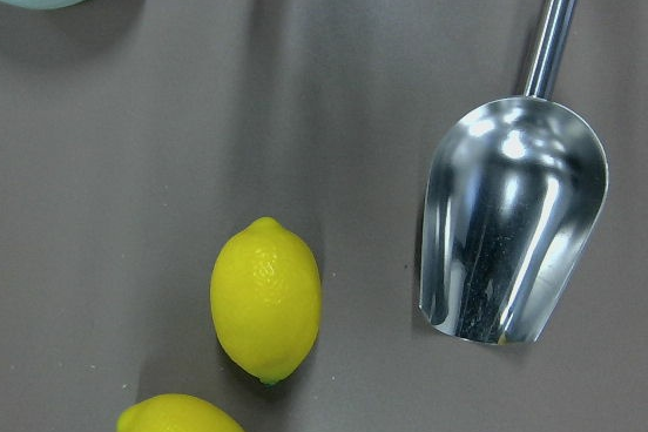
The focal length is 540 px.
Question: will need to grip the smooth yellow lemon at (265,288), how wide is it
Report lengths in m.
Answer: 0.070 meters

Question: What is the distance between the camera and the metal scoop at (519,176) in m?
Answer: 0.319 meters

